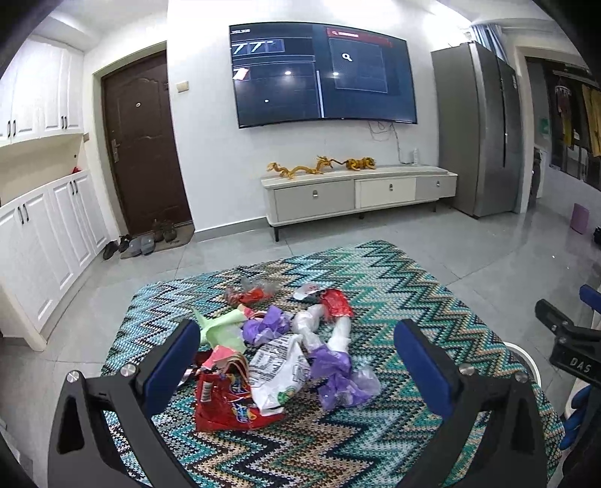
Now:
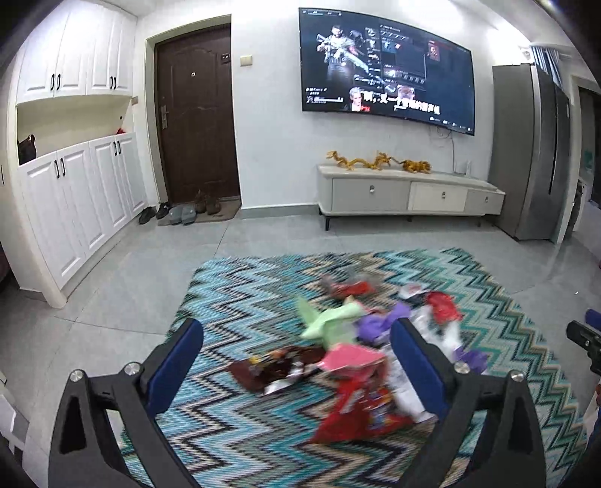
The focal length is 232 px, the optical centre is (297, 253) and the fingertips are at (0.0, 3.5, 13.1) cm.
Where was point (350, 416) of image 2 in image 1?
[215, 407]
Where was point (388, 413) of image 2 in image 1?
[247, 407]
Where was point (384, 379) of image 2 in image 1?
[249, 376]
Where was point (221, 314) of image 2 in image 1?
[146, 330]
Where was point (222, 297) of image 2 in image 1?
[148, 317]
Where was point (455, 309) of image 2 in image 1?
[349, 305]
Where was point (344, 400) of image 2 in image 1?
[200, 393]
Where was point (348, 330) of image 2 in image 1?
[235, 334]
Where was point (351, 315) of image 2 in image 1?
[233, 321]
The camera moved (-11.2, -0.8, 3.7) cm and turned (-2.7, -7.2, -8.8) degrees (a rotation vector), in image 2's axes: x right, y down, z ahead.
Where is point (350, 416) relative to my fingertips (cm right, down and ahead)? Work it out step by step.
Same point in image 1: (215, 407)
Lens distortion: too large to triangulate
Estimated depth: about 14.9 cm
Right of the camera: about 4.3 cm
Down from the camera: about 13.2 cm
Offset = (right, down, depth) - fingertips = (4.3, 13.2, 14.9) - (0.0, 3.5, 13.1) = (4.3, 9.7, 1.8) cm
Between the fingers? no
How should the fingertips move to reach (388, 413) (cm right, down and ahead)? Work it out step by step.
Same point in image 1: (247, 407)
Lens distortion: too large to triangulate
Estimated depth: about 15.7 cm
Right of the camera: about 8.1 cm
Down from the camera: about 14.2 cm
Offset = (right, down, depth) - fingertips = (8.1, 14.2, 15.7) - (0.0, 3.5, 13.1) = (8.1, 10.7, 2.6) cm
Between the fingers? no
